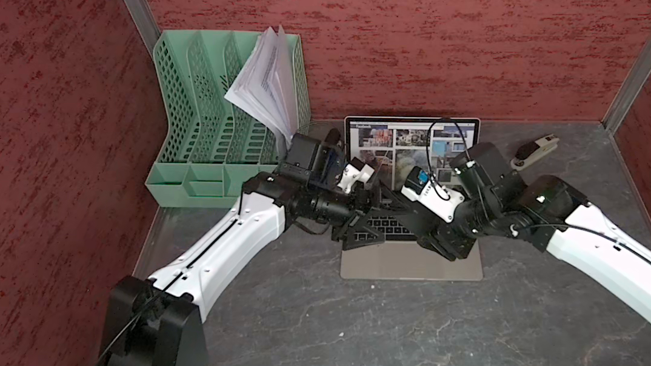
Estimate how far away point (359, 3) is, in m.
0.985
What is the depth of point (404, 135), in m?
0.989
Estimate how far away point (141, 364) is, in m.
0.447
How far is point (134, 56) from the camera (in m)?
0.994
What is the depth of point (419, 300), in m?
0.910
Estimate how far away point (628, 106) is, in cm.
119.0
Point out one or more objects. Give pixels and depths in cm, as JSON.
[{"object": "beige black stapler", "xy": [527, 152], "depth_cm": 111.0}, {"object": "white paper stack", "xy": [267, 85], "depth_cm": 89.3}]
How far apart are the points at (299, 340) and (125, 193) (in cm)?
49.6
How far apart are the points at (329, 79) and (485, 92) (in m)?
0.424
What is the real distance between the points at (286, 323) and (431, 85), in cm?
69.0
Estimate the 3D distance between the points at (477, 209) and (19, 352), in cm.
73.8
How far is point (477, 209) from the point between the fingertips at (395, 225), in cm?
19.1
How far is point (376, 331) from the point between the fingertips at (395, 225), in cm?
24.9
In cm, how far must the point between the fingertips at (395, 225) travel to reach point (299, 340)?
31.3
